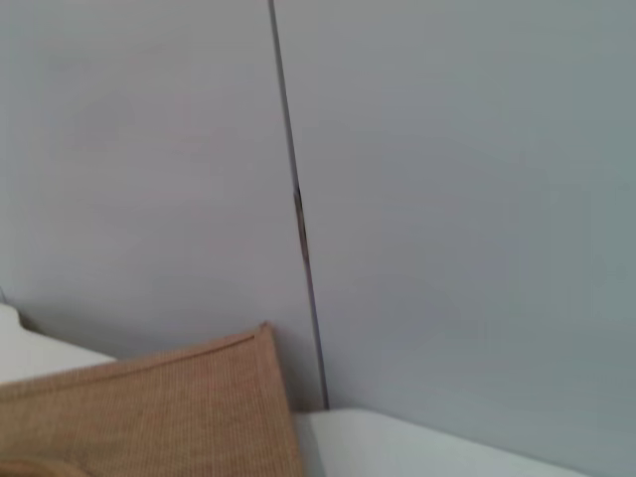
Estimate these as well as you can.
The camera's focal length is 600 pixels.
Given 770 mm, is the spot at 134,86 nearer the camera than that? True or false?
True.

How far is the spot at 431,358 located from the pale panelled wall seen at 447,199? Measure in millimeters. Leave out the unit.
107

